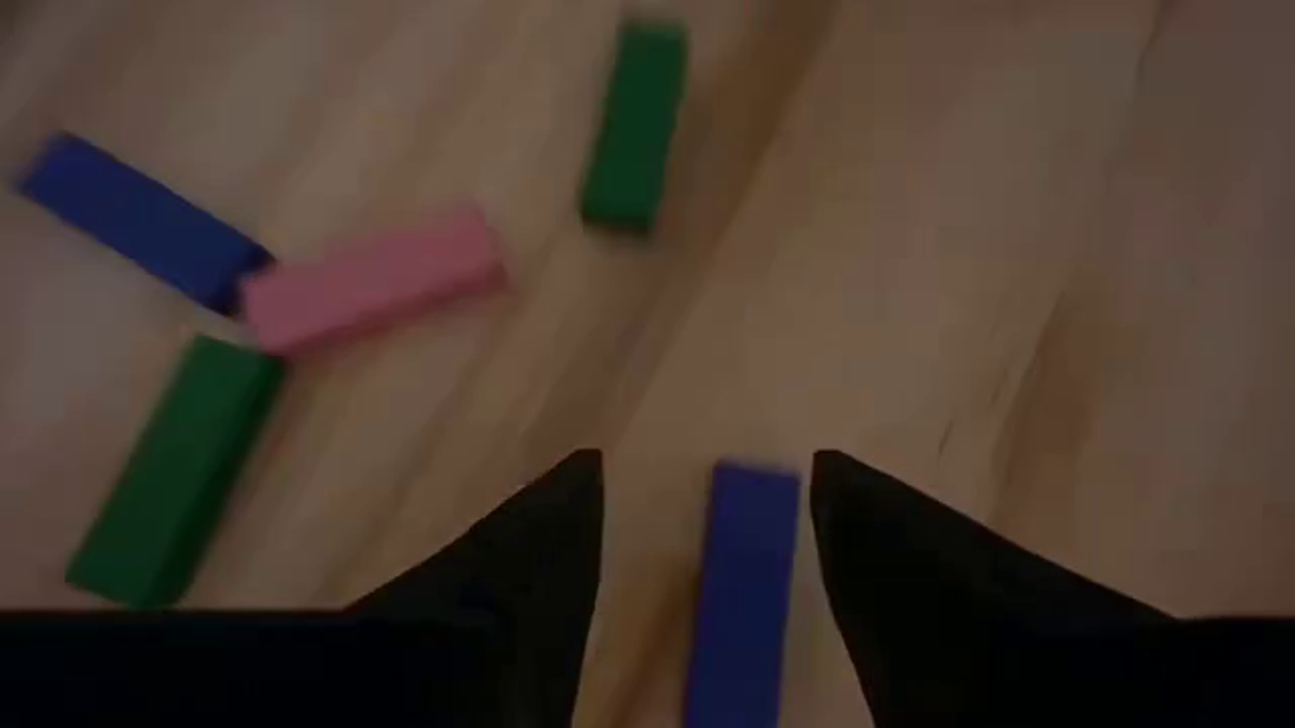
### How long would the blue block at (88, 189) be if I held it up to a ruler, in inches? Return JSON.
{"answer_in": 2.9}

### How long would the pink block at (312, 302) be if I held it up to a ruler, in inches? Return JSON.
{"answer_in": 3.0}

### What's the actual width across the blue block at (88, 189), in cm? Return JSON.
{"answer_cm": 2.4}

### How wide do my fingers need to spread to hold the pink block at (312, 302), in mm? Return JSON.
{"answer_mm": 25}

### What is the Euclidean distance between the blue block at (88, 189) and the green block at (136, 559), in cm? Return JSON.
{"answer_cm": 11.4}

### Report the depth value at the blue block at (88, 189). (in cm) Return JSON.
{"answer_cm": 19.9}

